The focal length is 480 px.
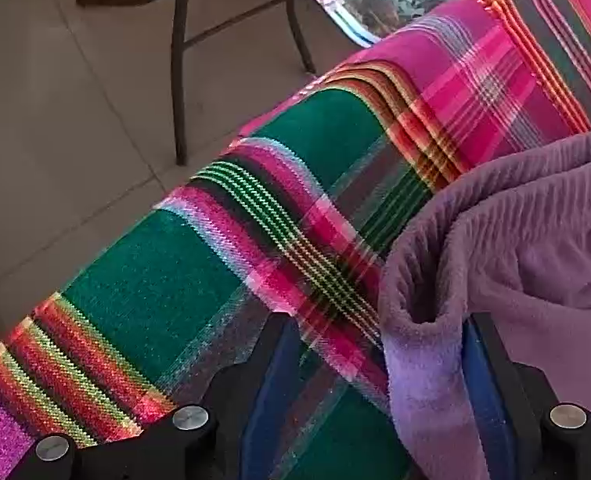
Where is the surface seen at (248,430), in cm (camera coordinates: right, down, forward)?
(-0.9, 3.3, 8.1)

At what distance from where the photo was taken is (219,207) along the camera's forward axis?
0.434ft

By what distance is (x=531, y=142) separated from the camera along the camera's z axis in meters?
0.219

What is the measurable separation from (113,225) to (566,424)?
81.9cm

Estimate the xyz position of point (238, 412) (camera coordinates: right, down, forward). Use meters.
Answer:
(-0.011, 0.031, 0.084)

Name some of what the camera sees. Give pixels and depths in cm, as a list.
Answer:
- purple garment (590, 279): 17.4 cm

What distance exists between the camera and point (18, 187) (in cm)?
72.6

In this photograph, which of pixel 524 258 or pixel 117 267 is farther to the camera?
pixel 524 258

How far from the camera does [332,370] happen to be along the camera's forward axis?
13.6 centimetres

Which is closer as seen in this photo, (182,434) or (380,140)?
(182,434)

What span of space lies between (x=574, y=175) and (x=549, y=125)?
85mm

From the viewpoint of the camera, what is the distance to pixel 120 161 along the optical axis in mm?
826

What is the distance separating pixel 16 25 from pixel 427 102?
2.964ft

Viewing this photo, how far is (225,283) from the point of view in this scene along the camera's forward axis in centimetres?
12.8

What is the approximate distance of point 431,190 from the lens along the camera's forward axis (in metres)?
0.173

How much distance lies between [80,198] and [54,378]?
2.482 feet

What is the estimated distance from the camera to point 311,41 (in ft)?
3.510

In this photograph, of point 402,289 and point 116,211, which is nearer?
point 402,289
